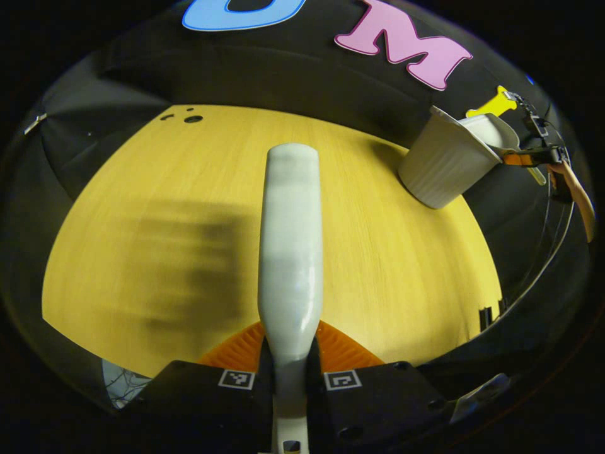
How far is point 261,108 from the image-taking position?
1.701ft

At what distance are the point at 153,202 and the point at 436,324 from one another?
553mm

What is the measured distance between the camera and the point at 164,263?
216 millimetres

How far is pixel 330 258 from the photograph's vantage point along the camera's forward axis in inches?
11.57

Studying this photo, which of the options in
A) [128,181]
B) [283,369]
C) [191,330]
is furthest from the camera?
[128,181]

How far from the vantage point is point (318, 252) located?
0.386ft

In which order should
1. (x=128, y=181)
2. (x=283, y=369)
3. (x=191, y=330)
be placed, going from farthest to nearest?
1. (x=128, y=181)
2. (x=191, y=330)
3. (x=283, y=369)

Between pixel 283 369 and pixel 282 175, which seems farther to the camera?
pixel 282 175

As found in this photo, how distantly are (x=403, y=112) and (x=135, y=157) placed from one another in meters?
0.754

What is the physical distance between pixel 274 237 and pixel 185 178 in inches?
11.35

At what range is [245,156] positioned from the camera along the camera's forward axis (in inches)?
14.75

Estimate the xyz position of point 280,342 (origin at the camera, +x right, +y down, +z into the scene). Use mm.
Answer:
(-11, 72, 94)

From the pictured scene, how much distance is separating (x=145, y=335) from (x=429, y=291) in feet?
1.504

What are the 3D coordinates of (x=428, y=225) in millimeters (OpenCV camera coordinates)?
(305, -6, 418)

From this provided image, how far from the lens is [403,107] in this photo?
0.471m

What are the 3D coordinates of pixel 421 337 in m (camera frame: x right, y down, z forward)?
(0.207, 0.212, 0.252)

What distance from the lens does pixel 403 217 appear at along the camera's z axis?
15.77 inches

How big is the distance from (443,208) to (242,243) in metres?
0.555

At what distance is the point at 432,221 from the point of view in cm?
43.3

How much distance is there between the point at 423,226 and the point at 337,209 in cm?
22.9

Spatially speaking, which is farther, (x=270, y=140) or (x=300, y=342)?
(x=270, y=140)

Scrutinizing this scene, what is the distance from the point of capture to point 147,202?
256mm

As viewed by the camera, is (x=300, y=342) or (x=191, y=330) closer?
(x=300, y=342)
